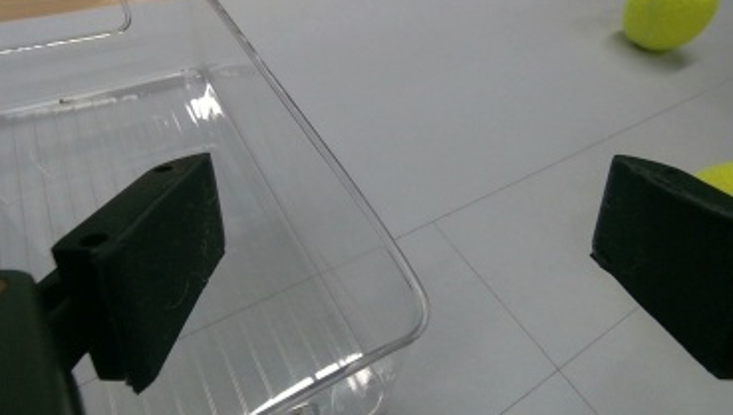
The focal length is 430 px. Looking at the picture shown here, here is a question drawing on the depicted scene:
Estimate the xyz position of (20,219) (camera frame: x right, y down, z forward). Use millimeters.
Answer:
(-165, 6, 211)

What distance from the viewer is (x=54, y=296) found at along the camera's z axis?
0.213ft

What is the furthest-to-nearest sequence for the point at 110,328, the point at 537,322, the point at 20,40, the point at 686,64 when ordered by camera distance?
the point at 686,64, the point at 20,40, the point at 537,322, the point at 110,328

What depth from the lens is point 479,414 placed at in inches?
6.66

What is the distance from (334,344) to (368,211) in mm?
78

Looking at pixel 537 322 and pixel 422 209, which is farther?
pixel 422 209

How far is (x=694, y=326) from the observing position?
7.1 centimetres

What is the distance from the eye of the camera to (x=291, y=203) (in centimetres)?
23.0

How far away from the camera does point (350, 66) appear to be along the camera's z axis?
31.9 centimetres

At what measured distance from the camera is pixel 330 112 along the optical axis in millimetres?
283

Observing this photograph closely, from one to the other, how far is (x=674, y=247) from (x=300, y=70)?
0.915ft

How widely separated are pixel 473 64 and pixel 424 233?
176mm

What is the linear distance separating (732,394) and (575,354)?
2.71 inches

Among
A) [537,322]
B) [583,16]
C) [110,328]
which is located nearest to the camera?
[110,328]

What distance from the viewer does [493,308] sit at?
0.655 ft

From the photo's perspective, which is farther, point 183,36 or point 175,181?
point 183,36

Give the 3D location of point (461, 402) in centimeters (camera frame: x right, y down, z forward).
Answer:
(3.9, 7.9, 17.2)

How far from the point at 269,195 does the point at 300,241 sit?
0.035 meters

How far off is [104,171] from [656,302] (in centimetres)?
25.2

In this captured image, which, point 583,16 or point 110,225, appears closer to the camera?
point 110,225

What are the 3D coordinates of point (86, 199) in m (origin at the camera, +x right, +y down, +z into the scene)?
(-0.141, -0.004, 0.221)

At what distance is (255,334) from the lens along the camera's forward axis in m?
0.183

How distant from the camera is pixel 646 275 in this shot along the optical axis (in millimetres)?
80
